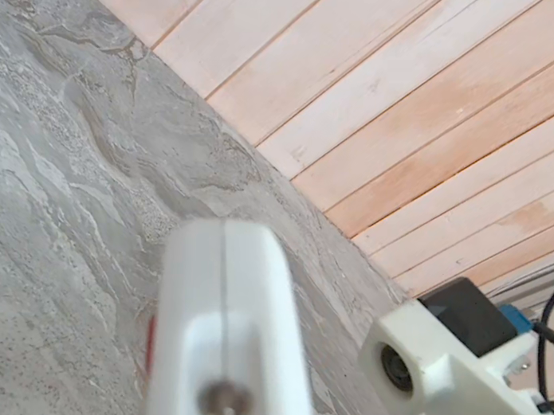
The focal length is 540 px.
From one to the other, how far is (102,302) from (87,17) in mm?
206

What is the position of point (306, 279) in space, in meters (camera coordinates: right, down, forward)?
(0.023, 0.063, 0.479)

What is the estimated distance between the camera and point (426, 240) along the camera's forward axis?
2.395ft

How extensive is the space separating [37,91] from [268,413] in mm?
272

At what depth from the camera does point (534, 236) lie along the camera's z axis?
767 mm

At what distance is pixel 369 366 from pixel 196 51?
34.6 centimetres

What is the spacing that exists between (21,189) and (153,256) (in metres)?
0.086

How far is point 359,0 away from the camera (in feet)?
1.600

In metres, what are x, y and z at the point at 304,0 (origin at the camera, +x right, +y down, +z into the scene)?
(0.019, -0.160, 0.477)

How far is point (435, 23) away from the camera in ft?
1.695

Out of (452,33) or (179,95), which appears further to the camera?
(452,33)

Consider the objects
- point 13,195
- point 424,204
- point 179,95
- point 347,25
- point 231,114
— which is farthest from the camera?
point 424,204

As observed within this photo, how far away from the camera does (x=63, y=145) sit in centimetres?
29.0

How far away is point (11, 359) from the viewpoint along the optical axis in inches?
7.89

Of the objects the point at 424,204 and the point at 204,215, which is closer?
the point at 204,215

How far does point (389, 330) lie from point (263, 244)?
118mm

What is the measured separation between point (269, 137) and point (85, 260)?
329 mm

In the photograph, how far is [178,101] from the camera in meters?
0.431

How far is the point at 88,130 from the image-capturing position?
12.42 inches

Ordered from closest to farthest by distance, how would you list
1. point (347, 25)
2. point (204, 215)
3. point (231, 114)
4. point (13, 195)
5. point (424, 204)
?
point (13, 195)
point (204, 215)
point (347, 25)
point (231, 114)
point (424, 204)

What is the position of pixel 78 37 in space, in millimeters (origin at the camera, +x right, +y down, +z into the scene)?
(-132, -102, 352)

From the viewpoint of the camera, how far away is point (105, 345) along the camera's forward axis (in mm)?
246

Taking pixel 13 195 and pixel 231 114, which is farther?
pixel 231 114
